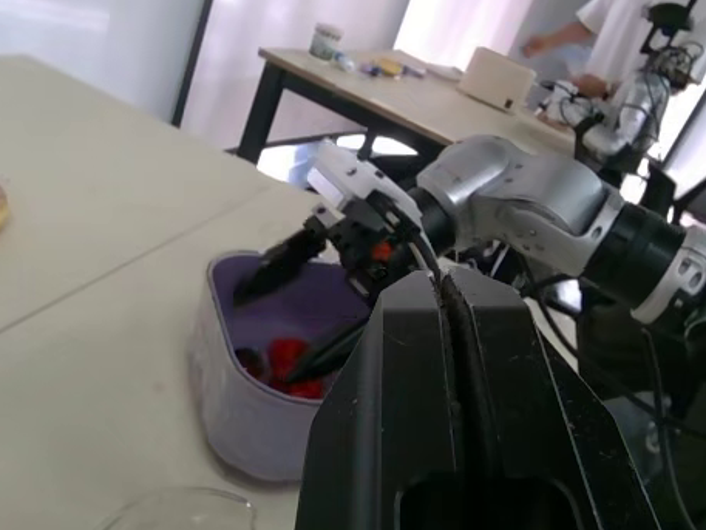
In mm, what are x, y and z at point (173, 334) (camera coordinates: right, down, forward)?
(-122, 47, 422)

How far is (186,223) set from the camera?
0.564 m

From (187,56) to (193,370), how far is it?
101.8 centimetres

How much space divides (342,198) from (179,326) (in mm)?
170

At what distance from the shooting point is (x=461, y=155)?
36.1 cm

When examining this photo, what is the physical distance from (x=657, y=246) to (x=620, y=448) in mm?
307

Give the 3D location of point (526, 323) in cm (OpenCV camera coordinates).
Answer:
(2.1, 0.7, 7.2)

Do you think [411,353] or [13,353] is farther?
[13,353]

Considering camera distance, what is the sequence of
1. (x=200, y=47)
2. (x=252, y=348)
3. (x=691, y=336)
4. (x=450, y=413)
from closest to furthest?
(x=450, y=413)
(x=691, y=336)
(x=252, y=348)
(x=200, y=47)

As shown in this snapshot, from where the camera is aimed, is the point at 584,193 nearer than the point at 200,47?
Yes

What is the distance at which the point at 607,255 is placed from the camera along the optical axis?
33.6 centimetres

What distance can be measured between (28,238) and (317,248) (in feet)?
0.796

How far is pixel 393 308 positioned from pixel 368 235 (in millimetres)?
250

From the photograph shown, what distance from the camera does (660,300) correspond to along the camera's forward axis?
330 millimetres

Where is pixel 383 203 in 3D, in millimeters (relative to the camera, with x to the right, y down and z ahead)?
(17, -33, 326)

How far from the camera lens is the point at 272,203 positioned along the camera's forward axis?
675 mm

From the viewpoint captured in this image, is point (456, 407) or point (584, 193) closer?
point (456, 407)

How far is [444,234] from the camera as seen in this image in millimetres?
347

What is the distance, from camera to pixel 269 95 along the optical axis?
1.288 m

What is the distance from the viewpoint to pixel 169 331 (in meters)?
0.423

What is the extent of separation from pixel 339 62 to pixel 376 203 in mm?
1159

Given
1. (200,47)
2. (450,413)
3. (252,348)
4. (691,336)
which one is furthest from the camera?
(200,47)

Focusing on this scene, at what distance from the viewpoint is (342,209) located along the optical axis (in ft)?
1.087
